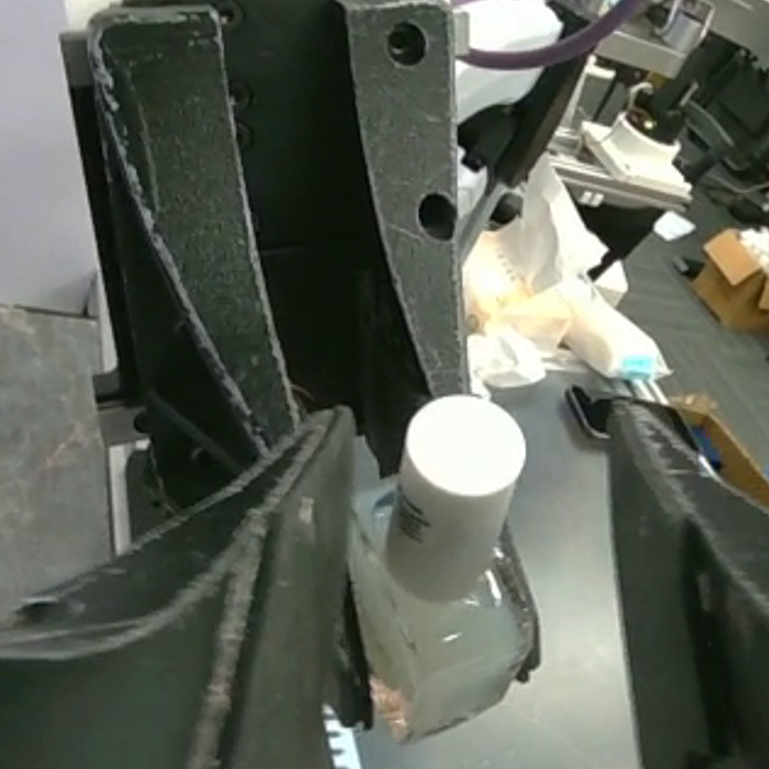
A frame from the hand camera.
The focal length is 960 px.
**Relative to the photo, should the bottle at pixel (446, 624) be pushed down or up so it arrives at the white cap at pixel (463, 458)?**
up

**If the fingers spread to 1 inch, is the white cap at pixel (463, 458) too wide for them? (yes/no)**
no

